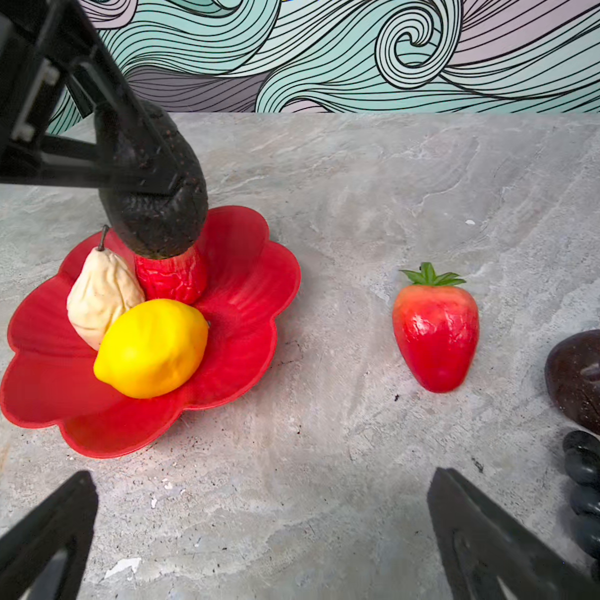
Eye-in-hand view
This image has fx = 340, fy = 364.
Q1. Looking down the gripper's axis, how far ahead of the tips is the avocado located at 159,224? A rough figure will do. Reply in plain English.
A1. Measured along the approach axis, the fingertips are short of the avocado located at 159,224 by 5 inches.

Q2. which direction should the robot hand go, and how much, to face the avocado located at 159,224 straight on
A rough figure will do. Reply in plain English.
A2. Aiming the tool tip at the avocado located at 159,224 without moving forward requires 2 inches to the left and 2 inches up.

